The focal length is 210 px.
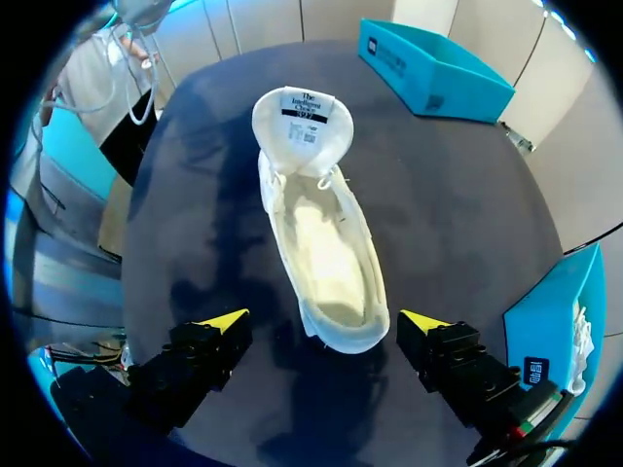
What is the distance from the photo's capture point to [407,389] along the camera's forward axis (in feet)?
0.646

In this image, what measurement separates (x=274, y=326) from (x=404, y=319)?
177mm

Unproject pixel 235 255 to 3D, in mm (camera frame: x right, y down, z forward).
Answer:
(-120, 21, 255)

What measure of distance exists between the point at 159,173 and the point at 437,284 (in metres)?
0.540

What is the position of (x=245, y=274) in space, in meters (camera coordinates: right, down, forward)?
(-0.101, 0.045, 0.247)

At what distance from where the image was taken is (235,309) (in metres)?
0.233

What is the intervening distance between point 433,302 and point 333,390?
0.557ft

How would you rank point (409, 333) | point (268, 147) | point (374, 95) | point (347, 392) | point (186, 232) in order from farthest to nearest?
point (374, 95)
point (186, 232)
point (347, 392)
point (268, 147)
point (409, 333)

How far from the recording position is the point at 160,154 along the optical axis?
12.96 inches

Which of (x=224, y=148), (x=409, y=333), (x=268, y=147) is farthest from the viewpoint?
(x=224, y=148)

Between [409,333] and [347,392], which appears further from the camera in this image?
[347,392]

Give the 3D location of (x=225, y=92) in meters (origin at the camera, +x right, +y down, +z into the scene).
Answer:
(-0.261, -0.385, 0.389)

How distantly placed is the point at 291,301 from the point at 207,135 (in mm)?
364

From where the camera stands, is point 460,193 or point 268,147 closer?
point 268,147

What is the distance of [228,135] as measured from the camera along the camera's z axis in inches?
12.91

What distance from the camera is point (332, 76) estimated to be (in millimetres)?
392

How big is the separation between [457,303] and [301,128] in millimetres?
279

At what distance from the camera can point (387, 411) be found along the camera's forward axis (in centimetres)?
18.8

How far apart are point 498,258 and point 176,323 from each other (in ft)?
1.675

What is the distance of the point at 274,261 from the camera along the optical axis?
252mm

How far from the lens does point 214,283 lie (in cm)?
24.3

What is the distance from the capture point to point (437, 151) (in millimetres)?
310

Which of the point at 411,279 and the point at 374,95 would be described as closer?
the point at 411,279
